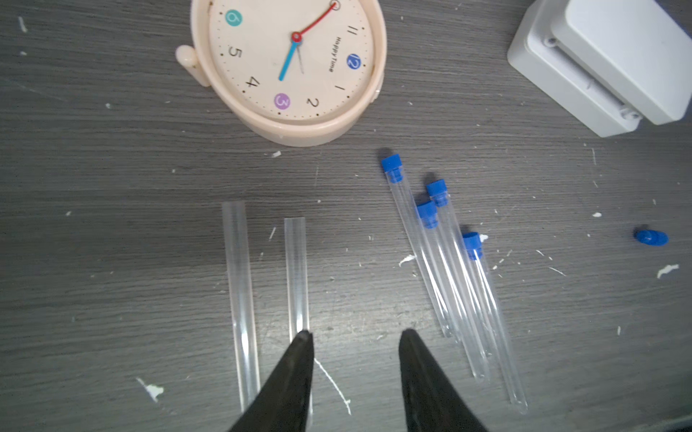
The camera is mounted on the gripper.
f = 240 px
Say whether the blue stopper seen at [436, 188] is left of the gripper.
No.
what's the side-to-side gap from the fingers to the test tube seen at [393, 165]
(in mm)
right by 35
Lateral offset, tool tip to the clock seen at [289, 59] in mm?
left by 37
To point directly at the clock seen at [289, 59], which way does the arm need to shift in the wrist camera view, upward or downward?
up
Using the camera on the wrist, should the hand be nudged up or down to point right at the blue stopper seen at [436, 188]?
up
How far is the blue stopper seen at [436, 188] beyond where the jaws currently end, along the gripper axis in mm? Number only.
124
